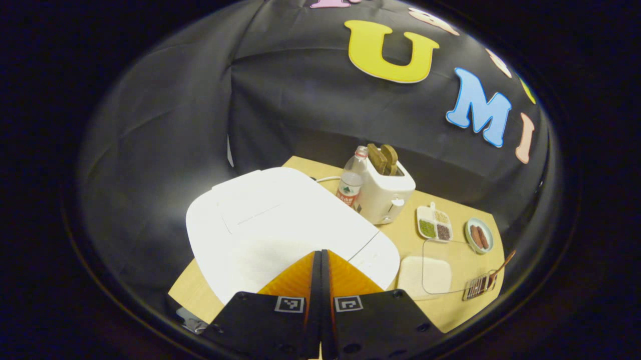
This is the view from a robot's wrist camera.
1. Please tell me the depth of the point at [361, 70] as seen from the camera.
41.5 centimeters
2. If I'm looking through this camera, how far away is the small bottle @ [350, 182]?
45.9 centimeters
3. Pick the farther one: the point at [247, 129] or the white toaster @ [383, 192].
the point at [247, 129]
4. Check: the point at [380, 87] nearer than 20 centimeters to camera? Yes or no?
no
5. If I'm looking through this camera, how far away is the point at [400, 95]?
43.6 centimeters
